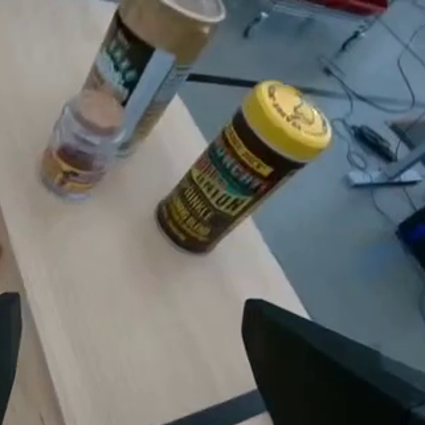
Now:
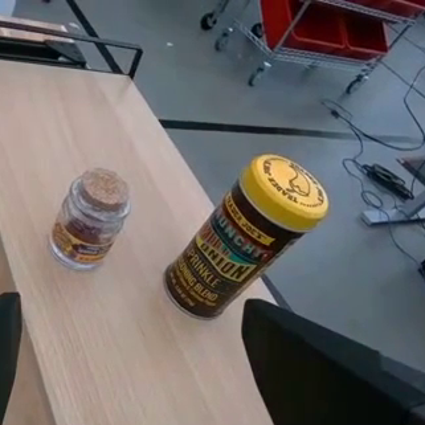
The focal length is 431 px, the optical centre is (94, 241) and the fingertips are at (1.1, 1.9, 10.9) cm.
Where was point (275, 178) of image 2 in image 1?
[280, 104]
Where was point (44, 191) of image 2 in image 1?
[34, 117]
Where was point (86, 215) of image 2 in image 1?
[79, 138]
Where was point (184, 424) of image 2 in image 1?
[171, 355]
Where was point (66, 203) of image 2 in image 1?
[58, 126]
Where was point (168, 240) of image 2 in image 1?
[161, 175]
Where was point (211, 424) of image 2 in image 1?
[197, 355]
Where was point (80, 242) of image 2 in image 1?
[71, 169]
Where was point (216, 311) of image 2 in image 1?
[207, 247]
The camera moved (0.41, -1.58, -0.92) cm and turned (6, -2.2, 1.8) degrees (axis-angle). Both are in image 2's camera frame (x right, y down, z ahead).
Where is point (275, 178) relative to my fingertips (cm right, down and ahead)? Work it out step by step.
Same point in image 1: (280, 104)
Lens distortion: small
Without the rotation = (280, 104) rotated by (-6, 2.2, -1.8) degrees = (291, 144)
Shift in y = 144 - 178 = -34 px
Pixels from centre = 144 - 241 = -97 px
Depth = (focal length * move down - pixels from centre * move ahead) / shift = (431 * (-1.58) - (-97) * (-0.92)) / (-34) = (-680.98 - 89.24) / (-34) = -770.22 / (-34) = 22.7 cm
Right of the camera = (x - centre x) * depth / focal length = (275 - 94) * 22.7 / 431 = 9.5 cm
Down from the camera = (y - centre y) * depth / focal length = (178 - 241) * 22.7 / 431 = -3.3 cm
From the fingertips = (right, down, depth) - fingertips = (9.5, -3.3, 22.7) - (1.1, 1.9, 10.9) = (8.4, -5.2, 11.8) cm
Between the fingers? no
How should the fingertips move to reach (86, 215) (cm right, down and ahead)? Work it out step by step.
Same point in image 1: (79, 138)
Lens distortion: small
Without the rotation = (79, 138) rotated by (-6, 2.2, -1.8) degrees = (93, 185)
Shift in y = 185 - 215 = -30 px
Pixels from centre = 185 - 241 = -56 px
Depth = (focal length * move down - pixels from centre * move ahead) / shift = (431 * (-1.58) - (-56) * (-0.92)) / (-30) = (-680.98 - 51.52) / (-30) = -732.5 / (-30) = 24.4 cm
Right of the camera = (x - centre x) * depth / focal length = (86 - 94) * 24.4 / 431 = -0.5 cm
Down from the camera = (y - centre y) * depth / focal length = (215 - 241) * 24.4 / 431 = -1.5 cm
From the fingertips = (right, down, depth) - fingertips = (-0.5, -1.5, 24.4) - (1.1, 1.9, 10.9) = (-1.6, -3.4, 13.5) cm
Between the fingers? no
